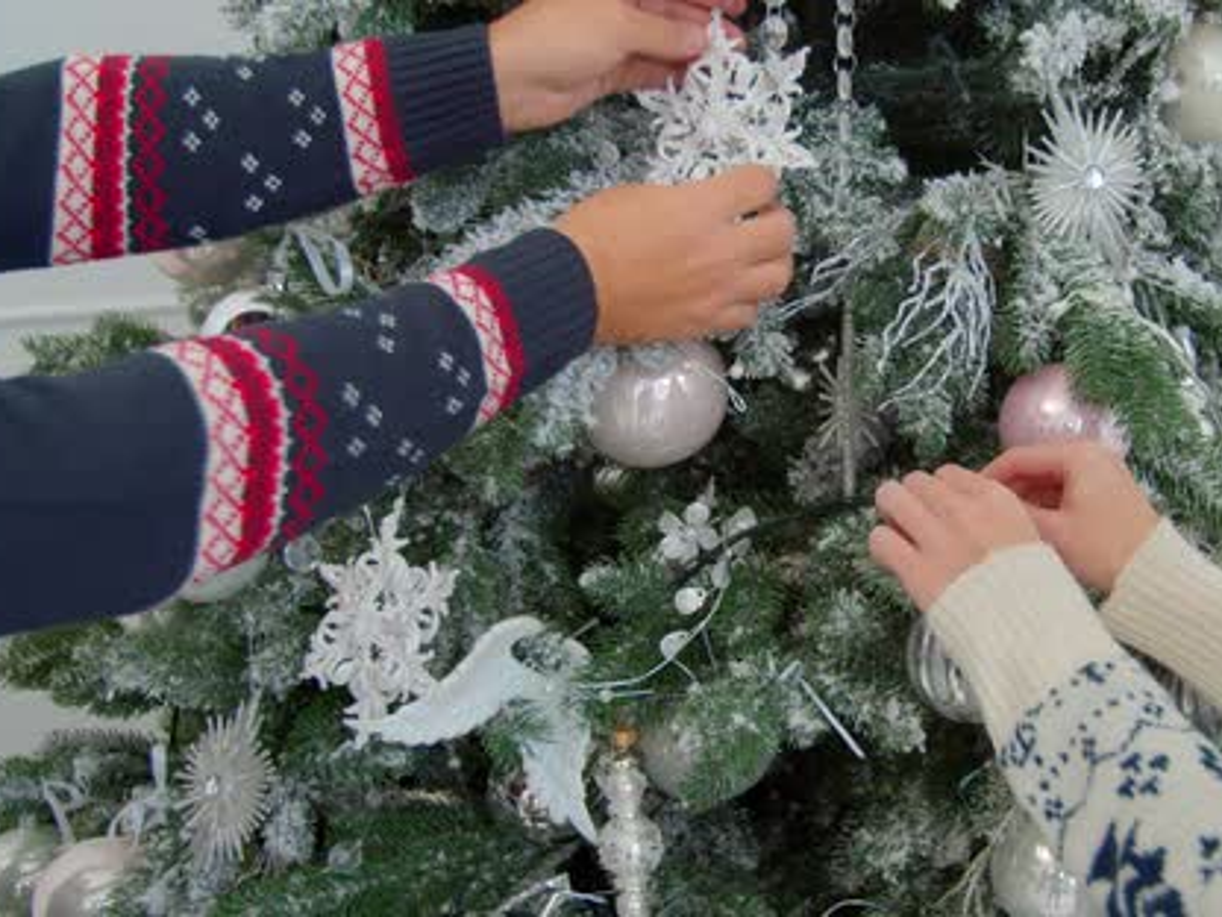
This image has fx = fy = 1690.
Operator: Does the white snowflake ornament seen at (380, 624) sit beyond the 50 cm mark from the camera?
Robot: yes
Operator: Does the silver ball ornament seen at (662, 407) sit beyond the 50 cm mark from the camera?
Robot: yes
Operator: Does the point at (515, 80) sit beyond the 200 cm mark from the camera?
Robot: no
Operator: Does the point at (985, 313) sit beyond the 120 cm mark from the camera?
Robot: no
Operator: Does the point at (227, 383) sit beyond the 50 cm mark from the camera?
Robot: yes
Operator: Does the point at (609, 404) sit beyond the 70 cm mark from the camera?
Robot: yes
